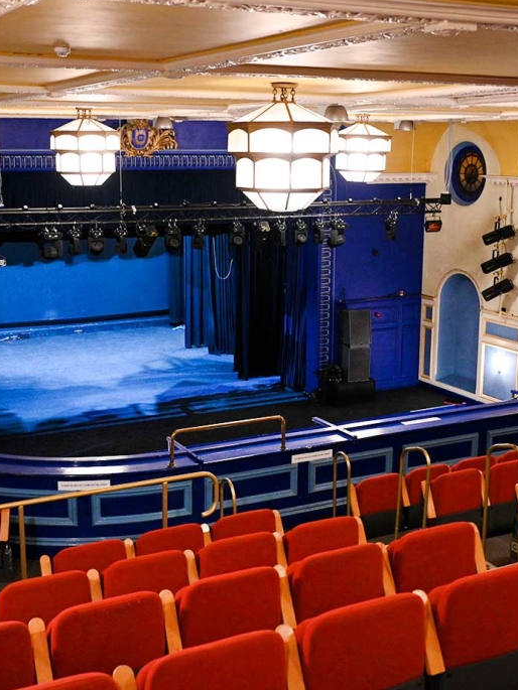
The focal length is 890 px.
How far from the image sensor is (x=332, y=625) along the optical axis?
3481mm

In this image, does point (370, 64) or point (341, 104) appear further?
point (341, 104)

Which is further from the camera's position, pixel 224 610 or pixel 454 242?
pixel 454 242

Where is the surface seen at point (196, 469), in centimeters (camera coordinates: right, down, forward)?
(-52, 104, 740)

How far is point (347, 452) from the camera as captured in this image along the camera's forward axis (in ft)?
26.1

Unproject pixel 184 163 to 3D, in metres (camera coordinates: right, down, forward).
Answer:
(-1.07, -2.63, 12.91)

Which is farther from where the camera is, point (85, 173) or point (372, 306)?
point (372, 306)

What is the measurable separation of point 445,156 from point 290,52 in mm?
11911

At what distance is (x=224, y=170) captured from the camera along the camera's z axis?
525 inches

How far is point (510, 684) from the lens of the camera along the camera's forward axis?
3.93 m

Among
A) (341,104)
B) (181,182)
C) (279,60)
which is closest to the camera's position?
(279,60)

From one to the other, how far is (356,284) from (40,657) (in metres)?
11.6

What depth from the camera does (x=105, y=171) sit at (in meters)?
7.61

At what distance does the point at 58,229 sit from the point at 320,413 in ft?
16.0

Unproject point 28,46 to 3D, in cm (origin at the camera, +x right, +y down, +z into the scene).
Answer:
(-82, -107, 318)

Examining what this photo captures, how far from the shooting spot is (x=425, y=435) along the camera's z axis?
8.36 meters

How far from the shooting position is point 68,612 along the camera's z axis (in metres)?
3.70

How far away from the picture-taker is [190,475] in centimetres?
653

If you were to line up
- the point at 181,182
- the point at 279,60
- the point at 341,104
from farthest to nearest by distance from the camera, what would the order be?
the point at 181,182, the point at 341,104, the point at 279,60

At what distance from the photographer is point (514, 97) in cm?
706

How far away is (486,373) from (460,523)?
964 centimetres

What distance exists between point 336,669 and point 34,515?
14.4 feet

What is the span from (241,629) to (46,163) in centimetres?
921
